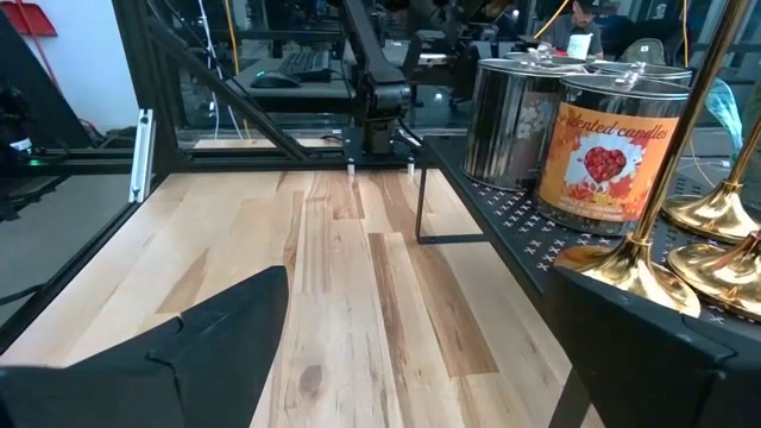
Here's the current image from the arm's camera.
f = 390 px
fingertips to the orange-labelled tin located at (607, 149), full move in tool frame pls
The fingertips need to go 12.1 centimeters right, 1.1 centimeters up and 13.3 centimeters forward.
